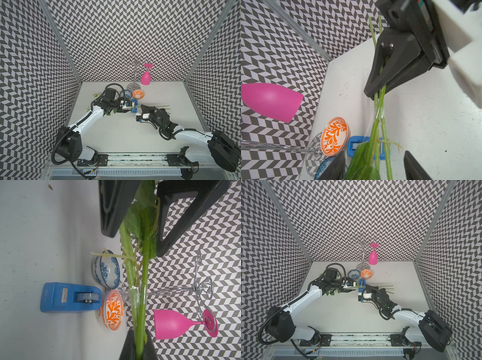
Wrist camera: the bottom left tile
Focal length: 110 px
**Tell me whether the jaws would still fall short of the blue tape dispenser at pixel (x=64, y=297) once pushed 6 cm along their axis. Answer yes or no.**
yes

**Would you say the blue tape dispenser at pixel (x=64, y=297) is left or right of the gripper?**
left

